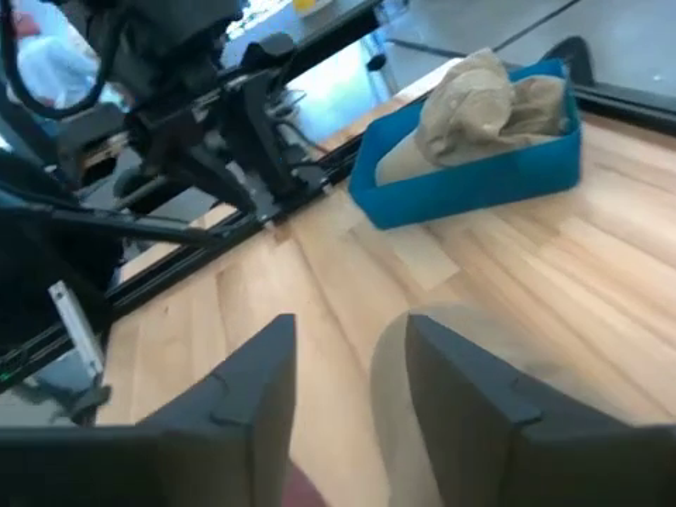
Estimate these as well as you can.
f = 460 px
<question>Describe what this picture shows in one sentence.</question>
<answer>A dark two-fingered gripper points over a light wooden tabletop with a blue bin holding crumpled beige cloth-like material, while black robotic equipment stands along the table's edge.</answer>
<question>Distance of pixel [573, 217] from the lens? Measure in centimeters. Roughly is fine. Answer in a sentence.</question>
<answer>The camera sees pixel [573, 217] at a depth of 46 cm.</answer>
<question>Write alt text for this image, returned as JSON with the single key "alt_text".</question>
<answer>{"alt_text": "Tilted view past dark gripper fingers of a wooden table, with a blue bin containing crumpled beige material and black robotic equipment at the table's edge."}</answer>
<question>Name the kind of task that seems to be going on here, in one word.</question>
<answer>Manipulation</answer>
